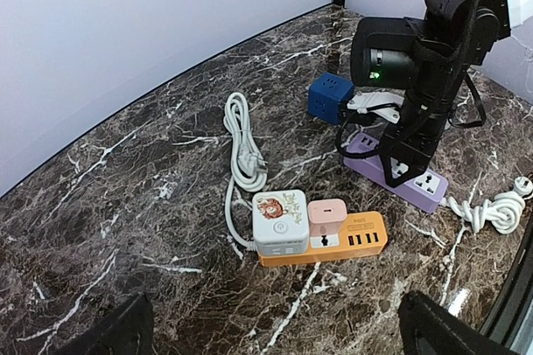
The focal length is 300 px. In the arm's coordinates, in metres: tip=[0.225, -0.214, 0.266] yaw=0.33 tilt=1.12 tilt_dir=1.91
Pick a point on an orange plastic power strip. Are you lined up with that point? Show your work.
Orange plastic power strip: at (362, 234)
Where the gripper would land, going straight down: (284, 350)
Gap right in the image ≈ 0.098 m
Gap up in the image ≈ 0.129 m
Image right, in the arm's axes = (cos(yaw), sin(yaw)) = (cos(0.33), sin(0.33)) = (0.946, 0.324)
Image up, in the arm's axes = (-sin(yaw), cos(yaw)) = (-0.324, 0.946)
Move = gap right × image right + gap up × image up = 0.098 × (0.946, 0.324) + 0.129 × (-0.324, 0.946) = (0.051, 0.154) m
New position = tip + move = (0.225, -0.214) + (0.051, 0.154) = (0.276, -0.060) m
Distance to move = √(0.051² + 0.154²) = 0.162 m
Lined up (within 0.02 m)? 0.162 ≥ 0.02, so no
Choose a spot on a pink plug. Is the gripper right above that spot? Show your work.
Pink plug: at (327, 214)
Where the gripper would land, going straight down: (284, 350)
Gap right in the image ≈ 0.050 m
Gap up in the image ≈ 0.137 m
Image right, in the arm's axes = (cos(yaw), sin(yaw)) = (cos(0.33), sin(0.33)) = (0.946, 0.324)
Image up, in the arm's axes = (-sin(yaw), cos(yaw)) = (-0.324, 0.946)
Move = gap right × image right + gap up × image up = 0.050 × (0.946, 0.324) + 0.137 × (-0.324, 0.946) = (0.003, 0.146) m
New position = tip + move = (0.225, -0.214) + (0.003, 0.146) = (0.228, -0.068) m
Distance to move = √(0.003² + 0.146²) = 0.146 m
Lined up (within 0.02 m)? 0.146 ≥ 0.02, so no
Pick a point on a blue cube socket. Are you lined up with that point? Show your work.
Blue cube socket: at (329, 90)
Where the gripper would land, going straight down: (284, 350)
Gap right in the image ≈ 0.083 m
Gap up in the image ≈ 0.363 m
Image right, in the arm's axes = (cos(yaw), sin(yaw)) = (cos(0.33), sin(0.33)) = (0.946, 0.324)
Image up, in the arm's axes = (-sin(yaw), cos(yaw)) = (-0.324, 0.946)
Move = gap right × image right + gap up × image up = 0.083 × (0.946, 0.324) + 0.363 × (-0.324, 0.946) = (-0.039, 0.370) m
New position = tip + move = (0.225, -0.214) + (-0.039, 0.370) = (0.186, 0.156) m
Distance to move = √((-0.039)² + 0.370²) = 0.372 m
Lined up (within 0.02 m)? 0.372 ≥ 0.02, so no
